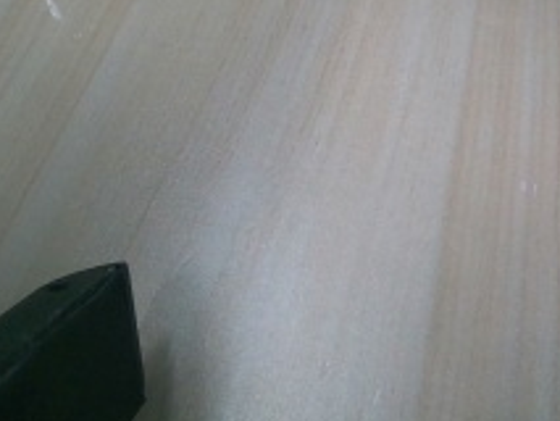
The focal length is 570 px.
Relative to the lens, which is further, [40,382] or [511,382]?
[511,382]

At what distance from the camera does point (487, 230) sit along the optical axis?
0.107 m

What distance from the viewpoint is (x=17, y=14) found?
0.495 ft

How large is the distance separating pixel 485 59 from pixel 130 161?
3.24 inches

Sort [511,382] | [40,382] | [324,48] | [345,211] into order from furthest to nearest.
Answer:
1. [324,48]
2. [345,211]
3. [511,382]
4. [40,382]

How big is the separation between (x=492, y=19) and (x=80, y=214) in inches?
4.08

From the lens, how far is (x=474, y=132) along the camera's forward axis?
0.119 m

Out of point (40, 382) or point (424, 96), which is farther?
point (424, 96)

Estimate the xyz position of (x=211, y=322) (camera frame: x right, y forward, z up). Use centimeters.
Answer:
(-1.2, 10.4, -2.0)

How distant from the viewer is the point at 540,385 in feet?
0.298

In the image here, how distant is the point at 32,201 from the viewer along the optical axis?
12.2cm

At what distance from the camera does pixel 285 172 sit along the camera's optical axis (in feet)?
0.390

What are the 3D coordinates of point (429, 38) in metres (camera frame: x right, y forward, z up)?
(0.036, 0.134, 0.041)

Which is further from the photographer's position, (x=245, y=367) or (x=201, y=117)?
(x=201, y=117)

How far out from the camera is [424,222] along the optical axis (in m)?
0.109

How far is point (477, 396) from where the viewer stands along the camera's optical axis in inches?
3.60

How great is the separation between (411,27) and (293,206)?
56 mm

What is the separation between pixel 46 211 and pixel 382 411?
0.077 metres

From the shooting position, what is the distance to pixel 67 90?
0.447 ft

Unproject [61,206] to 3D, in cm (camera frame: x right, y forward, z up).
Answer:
(-4.3, 12.1, 0.1)

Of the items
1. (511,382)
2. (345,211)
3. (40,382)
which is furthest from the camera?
(345,211)

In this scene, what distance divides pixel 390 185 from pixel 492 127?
27mm

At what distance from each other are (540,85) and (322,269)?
0.217ft
